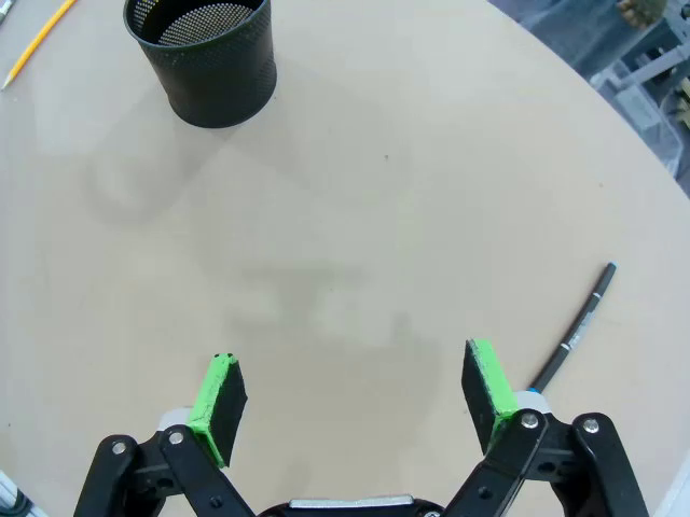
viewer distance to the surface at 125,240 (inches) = 9.1
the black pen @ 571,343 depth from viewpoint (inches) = 10.3
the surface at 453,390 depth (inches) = 9.9
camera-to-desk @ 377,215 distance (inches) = 10.1
